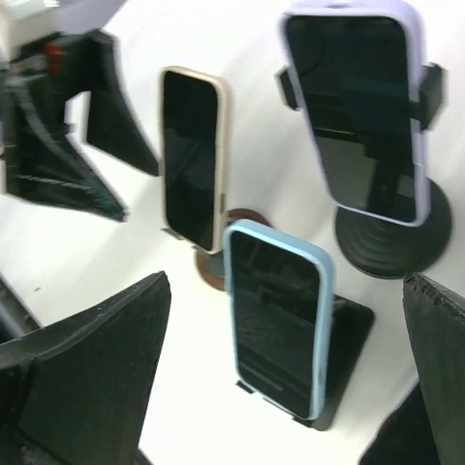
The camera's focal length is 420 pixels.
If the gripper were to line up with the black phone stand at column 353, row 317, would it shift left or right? Right
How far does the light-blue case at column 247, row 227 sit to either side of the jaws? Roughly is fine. 2 cm left
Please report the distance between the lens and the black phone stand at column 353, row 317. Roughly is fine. 37 cm
